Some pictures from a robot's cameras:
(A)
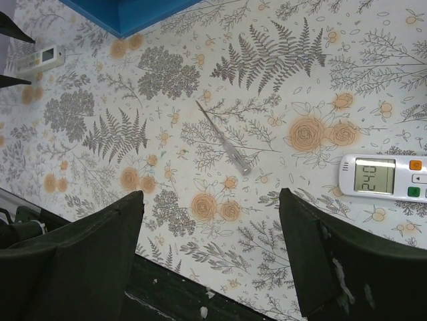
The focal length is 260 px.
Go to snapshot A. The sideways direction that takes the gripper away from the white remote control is left.
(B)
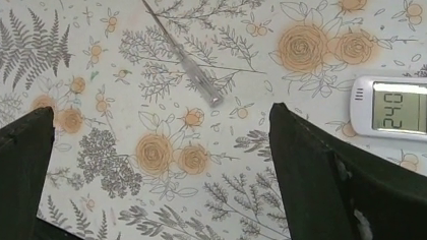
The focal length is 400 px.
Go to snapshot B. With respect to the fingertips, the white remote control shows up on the right side of the frame.
